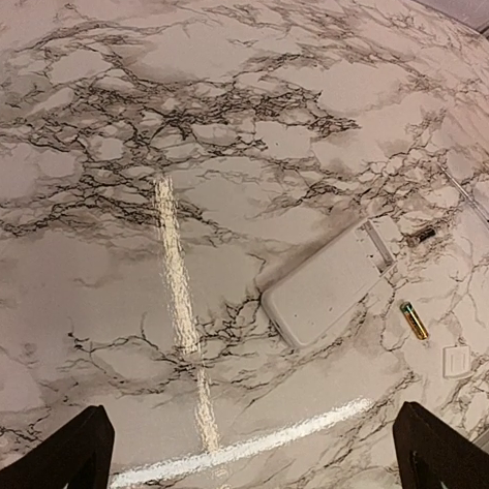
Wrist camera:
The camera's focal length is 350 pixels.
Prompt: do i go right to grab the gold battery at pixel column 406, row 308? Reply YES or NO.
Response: YES

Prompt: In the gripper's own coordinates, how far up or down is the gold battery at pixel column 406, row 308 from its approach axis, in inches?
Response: 3.6 down

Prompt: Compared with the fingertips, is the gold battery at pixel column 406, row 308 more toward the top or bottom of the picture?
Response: top

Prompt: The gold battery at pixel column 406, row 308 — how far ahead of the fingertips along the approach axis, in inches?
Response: 7.7

